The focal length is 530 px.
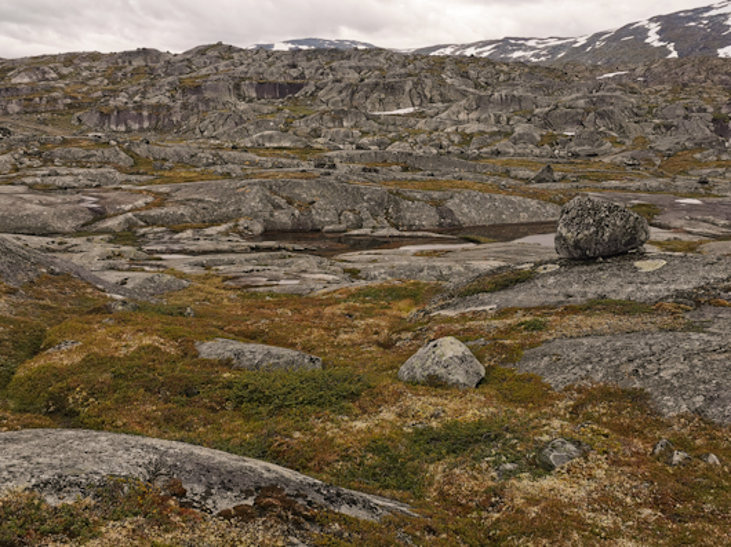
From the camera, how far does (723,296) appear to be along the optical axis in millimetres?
41201

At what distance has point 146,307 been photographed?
50655 mm

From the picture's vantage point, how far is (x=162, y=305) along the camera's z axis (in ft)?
175

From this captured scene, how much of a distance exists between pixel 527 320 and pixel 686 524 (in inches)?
906

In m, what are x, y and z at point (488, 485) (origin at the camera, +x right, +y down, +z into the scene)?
(5.17, 8.75, 23.19)

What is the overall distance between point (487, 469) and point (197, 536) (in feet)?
42.2

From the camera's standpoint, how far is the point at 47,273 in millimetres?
54908

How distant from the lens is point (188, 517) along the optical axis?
17.4 meters

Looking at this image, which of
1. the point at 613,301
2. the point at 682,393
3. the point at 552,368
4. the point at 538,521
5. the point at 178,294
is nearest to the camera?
the point at 538,521

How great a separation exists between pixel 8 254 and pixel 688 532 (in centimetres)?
5846

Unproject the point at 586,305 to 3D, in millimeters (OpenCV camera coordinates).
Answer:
(18209, 2512, 43943)

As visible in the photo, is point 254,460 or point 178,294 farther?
point 178,294

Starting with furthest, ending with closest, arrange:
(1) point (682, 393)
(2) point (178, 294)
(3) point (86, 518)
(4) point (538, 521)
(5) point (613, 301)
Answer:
(2) point (178, 294) → (5) point (613, 301) → (1) point (682, 393) → (4) point (538, 521) → (3) point (86, 518)

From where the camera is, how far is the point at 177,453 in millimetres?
20771

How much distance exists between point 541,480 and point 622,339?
15.1 m

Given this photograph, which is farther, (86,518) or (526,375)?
(526,375)

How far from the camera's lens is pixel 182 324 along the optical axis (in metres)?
45.3

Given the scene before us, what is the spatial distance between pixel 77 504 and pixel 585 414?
2277 cm

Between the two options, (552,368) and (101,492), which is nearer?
(101,492)

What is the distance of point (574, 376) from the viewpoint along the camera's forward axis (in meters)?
31.8

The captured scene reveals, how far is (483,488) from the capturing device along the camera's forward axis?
23.1 meters

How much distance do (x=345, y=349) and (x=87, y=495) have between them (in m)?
28.1

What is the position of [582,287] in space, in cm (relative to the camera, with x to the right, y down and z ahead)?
(1956, 115, 4795)
